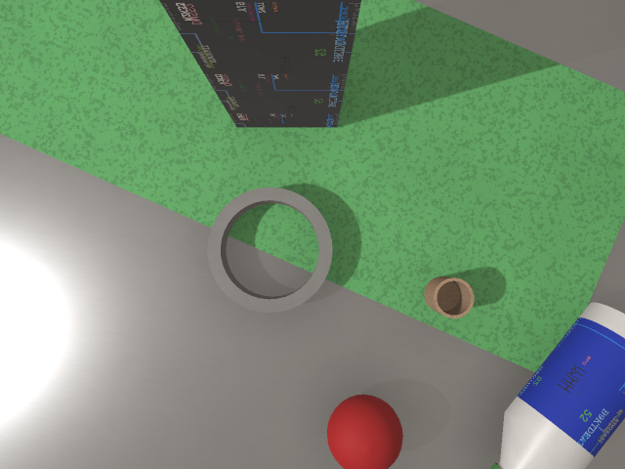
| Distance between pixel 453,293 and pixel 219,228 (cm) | 19 cm |
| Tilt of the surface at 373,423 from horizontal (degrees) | 36° |
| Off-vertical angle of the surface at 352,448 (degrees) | 65° |
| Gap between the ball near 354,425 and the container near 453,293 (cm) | 8 cm |
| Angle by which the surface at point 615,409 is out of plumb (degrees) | 72° |
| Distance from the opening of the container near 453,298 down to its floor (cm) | 3 cm |
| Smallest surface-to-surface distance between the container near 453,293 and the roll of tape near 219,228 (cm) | 8 cm |
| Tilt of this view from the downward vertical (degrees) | 2° |
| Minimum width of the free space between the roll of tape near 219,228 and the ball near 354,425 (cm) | 8 cm |
